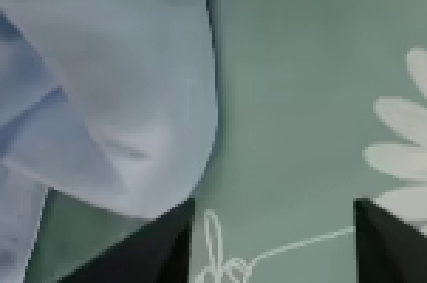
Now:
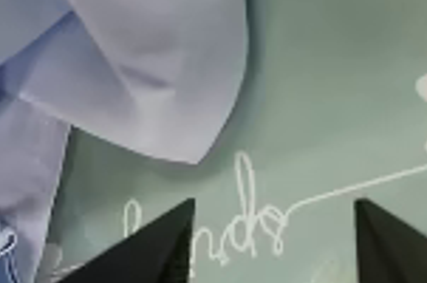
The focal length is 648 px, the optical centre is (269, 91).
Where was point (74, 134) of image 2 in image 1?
[51, 198]
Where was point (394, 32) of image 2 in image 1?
[344, 111]
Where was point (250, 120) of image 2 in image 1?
[218, 183]
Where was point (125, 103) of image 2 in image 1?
[102, 168]
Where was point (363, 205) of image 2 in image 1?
on the gripper
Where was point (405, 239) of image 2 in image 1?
on the gripper
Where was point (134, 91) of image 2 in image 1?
[110, 158]
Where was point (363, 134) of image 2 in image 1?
[318, 196]
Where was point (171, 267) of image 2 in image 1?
on the gripper
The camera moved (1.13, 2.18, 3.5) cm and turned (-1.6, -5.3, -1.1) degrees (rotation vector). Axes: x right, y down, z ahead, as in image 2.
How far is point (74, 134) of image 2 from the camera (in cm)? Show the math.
Same point in image 1: (51, 198)
Lens distortion: small
Corrected for the turn = (51, 198) rotated by (1.6, 5.3, 1.1) degrees = (115, 173)
Shift in x = 115 - 74 = 41 px
Pixels from centre = 115 - 269 = -154 px
Depth = (focal length · move right - pixels from centre · move ahead) / shift = (648 · 1.13 - (-154) · 3.5) / 41 = (732.24 - (-539)) / 41 = 1271.24 / 41 = 31.0 cm
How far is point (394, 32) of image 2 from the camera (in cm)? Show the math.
Same point in image 1: (344, 111)
Lens distortion: small
Corrected for the turn = (344, 111) rotated by (1.6, 5.3, 1.1) degrees = (405, 95)
Shift in y = 95 - 32 = 63 px
Pixels from centre = 95 - 91 = 4 px
Depth = (focal length · move down - pixels from centre · move ahead) / shift = (648 · 2.18 - 4 · 3.5) / 63 = (1412.64 - 14) / 63 = 1398.64 / 63 = 22.2 cm
